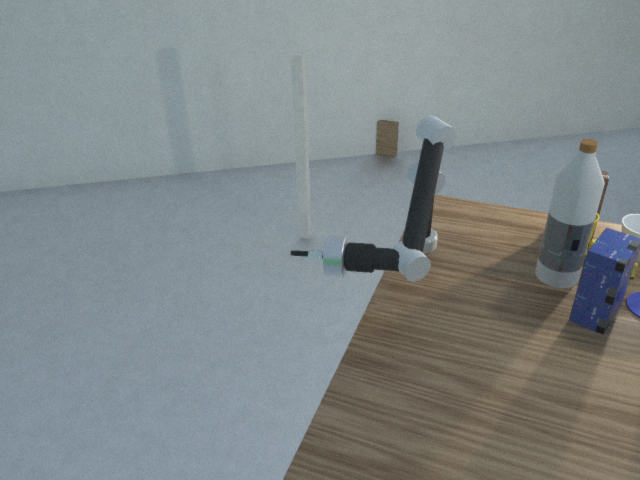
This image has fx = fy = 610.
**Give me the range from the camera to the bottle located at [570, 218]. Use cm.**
The depth is 119 cm.

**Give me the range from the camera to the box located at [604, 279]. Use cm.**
The depth is 111 cm.

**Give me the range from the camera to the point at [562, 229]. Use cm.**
The depth is 121 cm.

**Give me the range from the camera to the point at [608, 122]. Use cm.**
The depth is 413 cm.

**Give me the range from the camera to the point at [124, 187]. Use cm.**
The depth is 362 cm.

